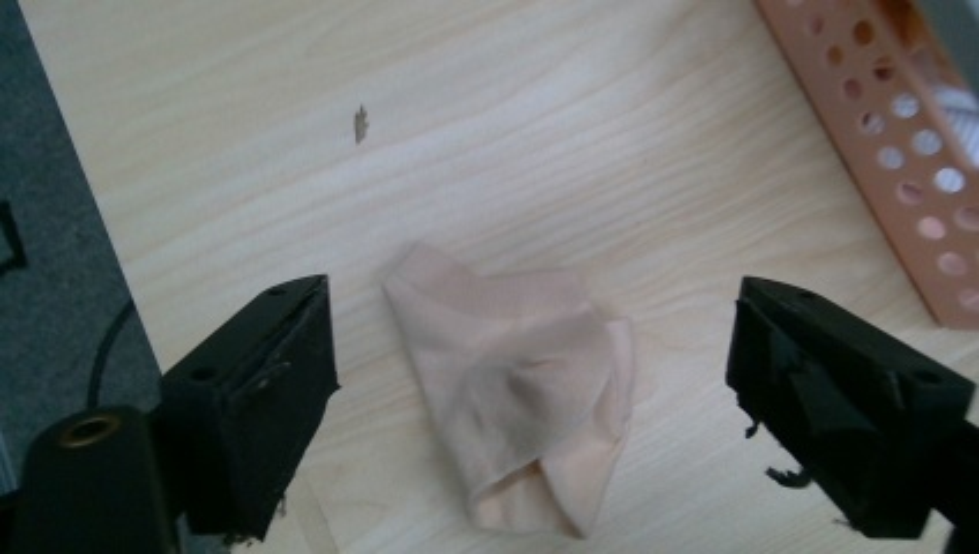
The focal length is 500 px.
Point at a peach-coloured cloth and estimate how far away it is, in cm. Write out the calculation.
Position in the image: (520, 361)
Edges: (475, 523), (520, 275)
Apparent span = √((520 - 475)² + (523 - 275)²) = 252 px
Actual span ≈ 9.8 cm
Distance from the camera = focal length · actual span / apparent span = 500 · 9.8 / 252 = 19.4 cm
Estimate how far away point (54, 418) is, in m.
0.795
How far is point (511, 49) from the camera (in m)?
0.216
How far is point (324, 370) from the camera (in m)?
0.093
